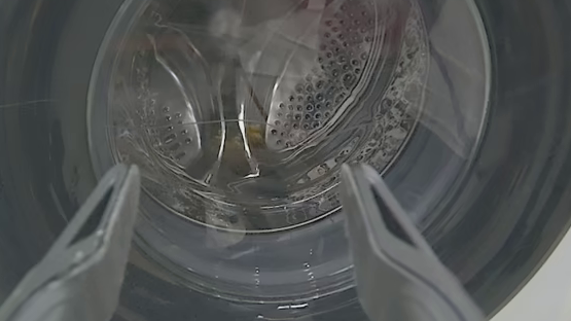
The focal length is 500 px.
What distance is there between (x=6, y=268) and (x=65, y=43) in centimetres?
16.6

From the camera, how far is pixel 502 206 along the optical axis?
430 millimetres

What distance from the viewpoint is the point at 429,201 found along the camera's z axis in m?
0.434

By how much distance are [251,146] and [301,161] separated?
0.046 metres

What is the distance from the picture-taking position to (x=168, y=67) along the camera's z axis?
36.5 centimetres

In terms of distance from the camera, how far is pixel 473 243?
17.22 inches

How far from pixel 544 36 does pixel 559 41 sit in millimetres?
12

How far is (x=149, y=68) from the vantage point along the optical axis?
1.176 ft

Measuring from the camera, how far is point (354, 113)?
42.7 centimetres

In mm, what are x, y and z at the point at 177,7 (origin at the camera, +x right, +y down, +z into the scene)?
(-75, -106, 343)

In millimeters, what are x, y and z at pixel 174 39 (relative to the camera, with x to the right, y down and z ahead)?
(-80, -87, 357)

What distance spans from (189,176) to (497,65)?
0.819 ft

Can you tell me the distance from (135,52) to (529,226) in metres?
0.346

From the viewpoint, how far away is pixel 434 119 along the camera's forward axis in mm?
423

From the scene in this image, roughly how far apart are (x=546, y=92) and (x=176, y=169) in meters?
0.288

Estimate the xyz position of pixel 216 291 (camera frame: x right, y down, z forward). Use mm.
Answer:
(-57, 110, 416)

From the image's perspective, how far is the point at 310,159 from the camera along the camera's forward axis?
1.425ft

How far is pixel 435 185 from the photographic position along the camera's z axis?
0.432 metres
